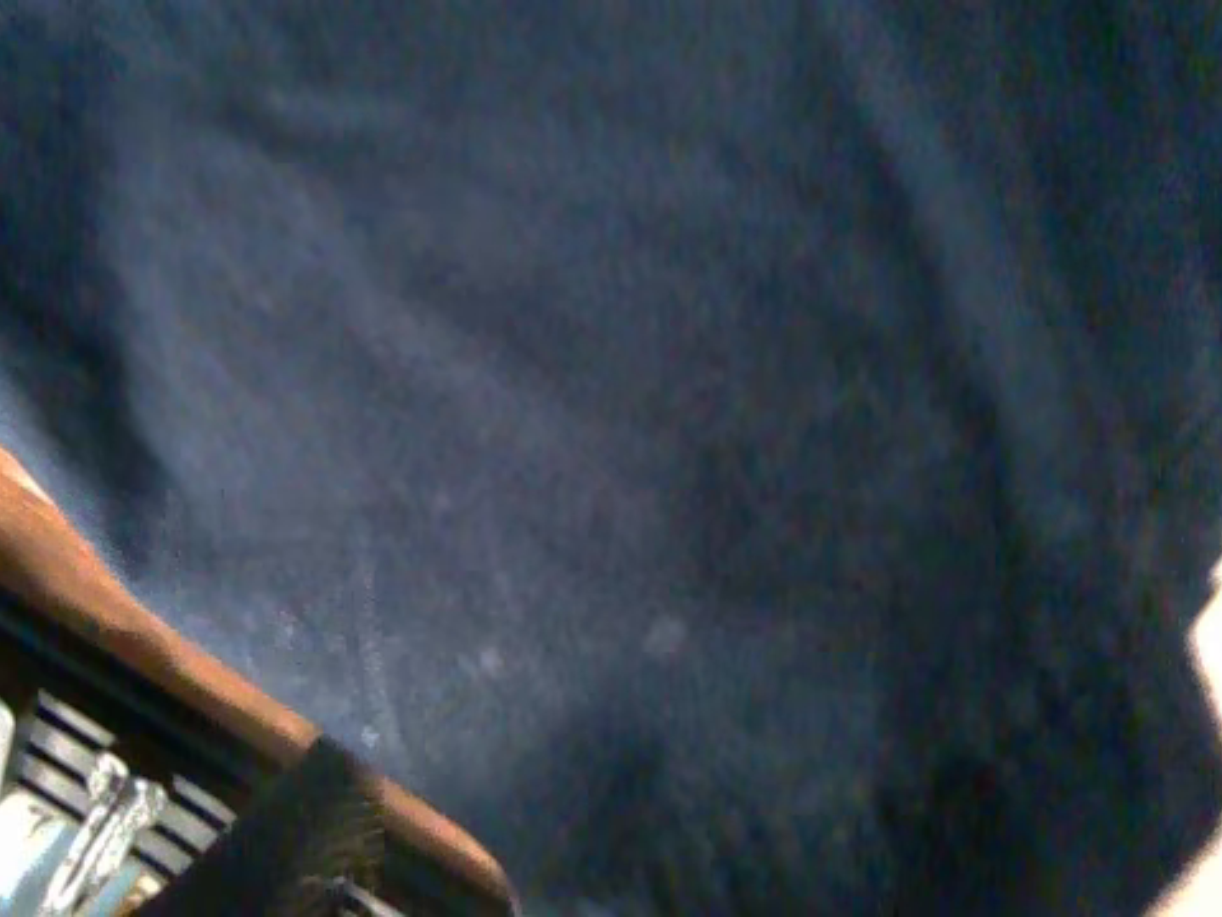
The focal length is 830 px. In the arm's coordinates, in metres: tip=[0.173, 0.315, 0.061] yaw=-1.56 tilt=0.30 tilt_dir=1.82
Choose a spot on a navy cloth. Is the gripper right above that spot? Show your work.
Navy cloth: pixel (640, 370)
Going straight down, the gripper lands at: (604, 485)
Gap right in the image ≈ 0.004 m
Gap up in the image ≈ 0.022 m
Image right, in the arm's axes = (cos(yaw), sin(yaw)) = (cos(-1.56), sin(-1.56)) = (0.011, -1.000)
Image up, in the arm's axes = (-sin(yaw), cos(yaw)) = (1.000, 0.011)
Move = gap right × image right + gap up × image up = 0.004 × (0.011, -1.000) + 0.022 × (1.000, 0.011) = (0.022, -0.004) m
Goal = tip + move = (0.173, 0.315) + (0.022, -0.004) = (0.195, 0.311) m
Distance to move = √(0.022² + (-0.004)²) = 0.022 m
Lined up (within 0.02 m)? 0.022 ≥ 0.02, so no
